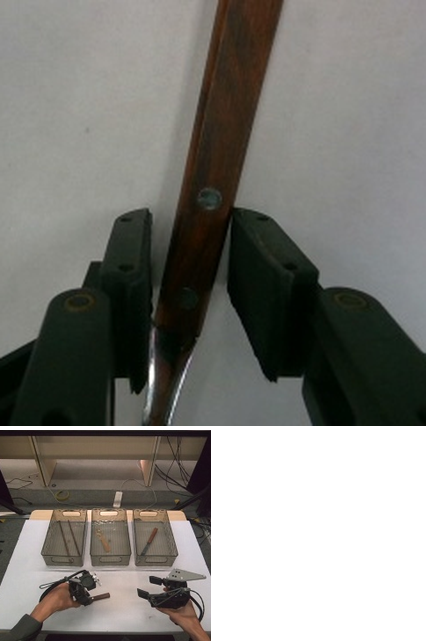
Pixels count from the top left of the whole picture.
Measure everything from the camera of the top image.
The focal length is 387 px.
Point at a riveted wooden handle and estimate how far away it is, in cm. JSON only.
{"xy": [228, 107], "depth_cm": 8.6}
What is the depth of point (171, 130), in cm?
10.7
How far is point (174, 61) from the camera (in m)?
0.106
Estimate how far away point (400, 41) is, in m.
0.107
